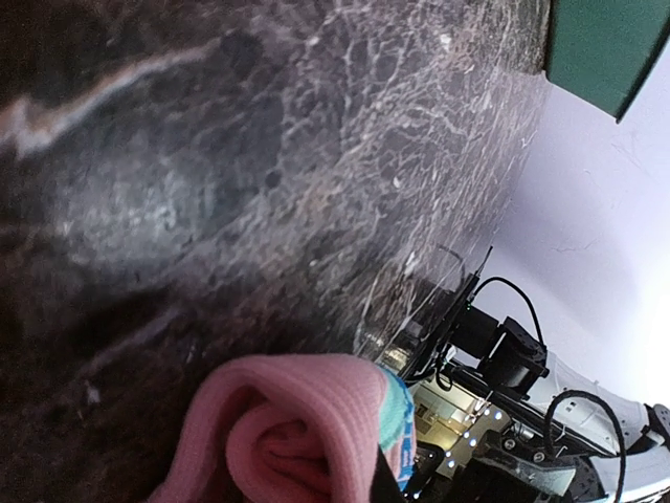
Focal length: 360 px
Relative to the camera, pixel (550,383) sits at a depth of fifteen inches.
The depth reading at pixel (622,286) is twenty inches.
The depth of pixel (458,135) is five inches.
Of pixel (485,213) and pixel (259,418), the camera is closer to pixel (259,418).
